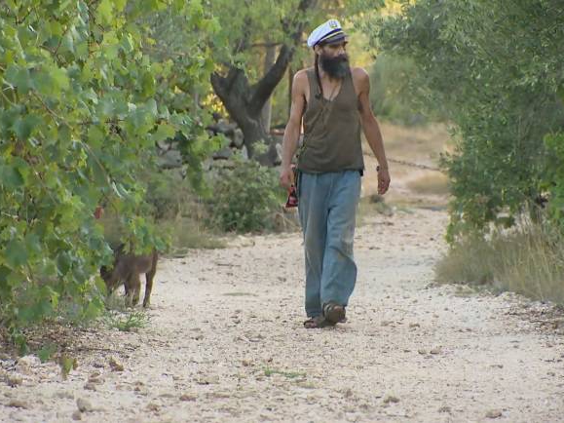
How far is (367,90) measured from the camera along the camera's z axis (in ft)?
52.0

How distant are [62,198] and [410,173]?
5095cm

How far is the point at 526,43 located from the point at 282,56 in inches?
829

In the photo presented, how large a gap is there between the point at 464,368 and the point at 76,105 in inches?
136

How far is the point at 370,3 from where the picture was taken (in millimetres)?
34064

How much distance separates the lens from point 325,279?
15618mm

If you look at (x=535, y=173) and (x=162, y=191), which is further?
(x=162, y=191)

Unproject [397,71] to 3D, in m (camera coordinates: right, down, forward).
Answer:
(2.65, -3.19, 56.66)

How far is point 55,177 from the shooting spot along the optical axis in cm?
1014

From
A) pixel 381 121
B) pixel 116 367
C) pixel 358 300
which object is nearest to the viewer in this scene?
pixel 116 367

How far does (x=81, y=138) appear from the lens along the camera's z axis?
1133cm

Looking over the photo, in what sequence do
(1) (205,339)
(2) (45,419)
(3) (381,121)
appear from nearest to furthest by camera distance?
(2) (45,419), (1) (205,339), (3) (381,121)

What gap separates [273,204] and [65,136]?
82.9ft

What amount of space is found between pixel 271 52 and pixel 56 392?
30.2 m

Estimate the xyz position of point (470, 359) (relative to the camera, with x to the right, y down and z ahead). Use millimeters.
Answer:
(1028, 807, 13572)

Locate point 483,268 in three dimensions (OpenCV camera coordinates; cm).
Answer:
(176, 50, 2167)

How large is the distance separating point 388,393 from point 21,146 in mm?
2072

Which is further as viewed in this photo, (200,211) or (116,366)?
(200,211)

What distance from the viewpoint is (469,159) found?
23456 mm

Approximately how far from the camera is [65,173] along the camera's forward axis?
10757 millimetres

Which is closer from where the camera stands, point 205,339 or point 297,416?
point 297,416

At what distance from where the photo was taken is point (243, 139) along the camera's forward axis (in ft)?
131

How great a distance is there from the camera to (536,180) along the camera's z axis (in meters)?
21.4
